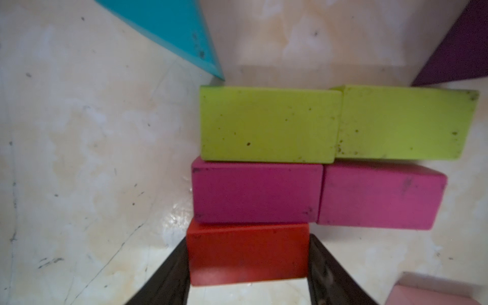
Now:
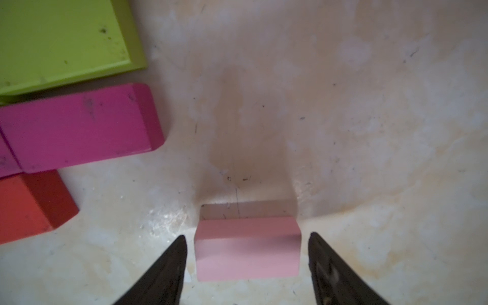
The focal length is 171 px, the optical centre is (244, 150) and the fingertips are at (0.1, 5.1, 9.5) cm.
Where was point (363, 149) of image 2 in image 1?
out of view
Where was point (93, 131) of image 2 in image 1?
[396, 205]
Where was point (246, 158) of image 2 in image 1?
[461, 242]
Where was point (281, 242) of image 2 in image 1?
out of view
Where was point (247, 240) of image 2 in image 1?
out of view
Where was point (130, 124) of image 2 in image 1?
[427, 207]
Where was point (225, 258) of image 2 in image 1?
out of view
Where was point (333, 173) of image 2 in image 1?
out of view
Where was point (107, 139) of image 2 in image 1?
[402, 213]
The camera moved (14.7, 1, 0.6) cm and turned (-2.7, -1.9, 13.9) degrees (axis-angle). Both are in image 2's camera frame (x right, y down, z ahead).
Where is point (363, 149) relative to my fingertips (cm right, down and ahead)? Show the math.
In image 1: out of view, so can't triangulate
Depth by eye: about 10.1 cm
Right of the camera = (x - centre x) * depth / focal length = (363 - 244) * 10.1 / 171 = 7.0 cm
Down from the camera = (y - centre y) * depth / focal length = (149 - 150) * 10.1 / 171 = -0.1 cm
Offset = (right, down, depth) - fingertips = (7.0, -0.1, 10.1) - (0.1, 5.1, 9.5) = (6.9, -5.2, 0.6) cm
Is that point where the fingertips would close? no
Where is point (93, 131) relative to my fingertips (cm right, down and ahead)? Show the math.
In image 1: (396, 205)
Lens distortion: small
Corrected for the turn = (396, 205) rotated by (2.7, 1.9, -13.9) degrees = (413, 158)
Parallax in x = 413 - 93 = 320 px
Pixels from centre = 413 - 244 = 169 px
Depth = (focal length * move right - pixels from centre * move ahead) / parallax = (171 * 14.7 - 169 * 0.6) / 320 = (2513.7 - 101.4) / 320 = 2412.3 / 320 = 7.5 cm
Right of the camera = (x - centre x) * depth / focal length = (93 - 244) * 7.5 / 171 = -6.6 cm
Down from the camera = (y - centre y) * depth / focal length = (131 - 150) * 7.5 / 171 = -0.8 cm
Offset = (right, down, depth) - fingertips = (-6.6, -0.8, 7.5) - (0.1, 5.1, 9.5) = (-6.7, -5.9, -2.0) cm
Is that point where the fingertips would close? no
